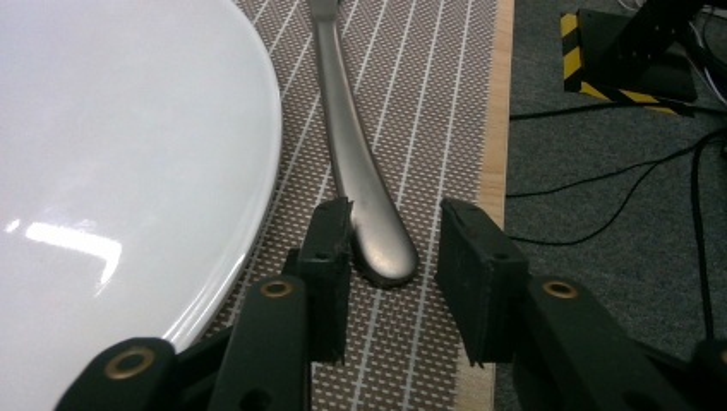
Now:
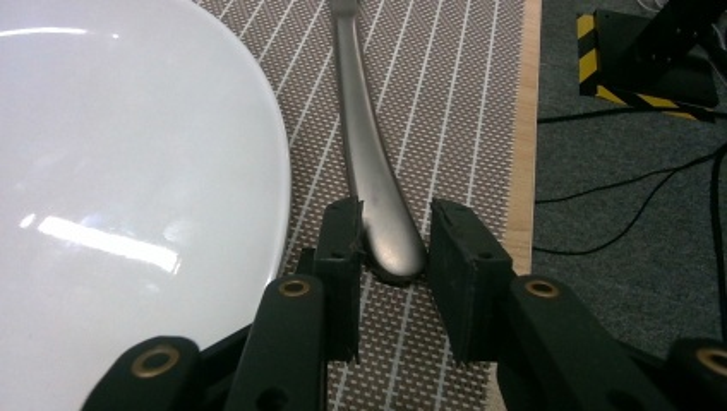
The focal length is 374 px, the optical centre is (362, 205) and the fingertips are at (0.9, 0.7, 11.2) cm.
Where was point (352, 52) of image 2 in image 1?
[334, 55]
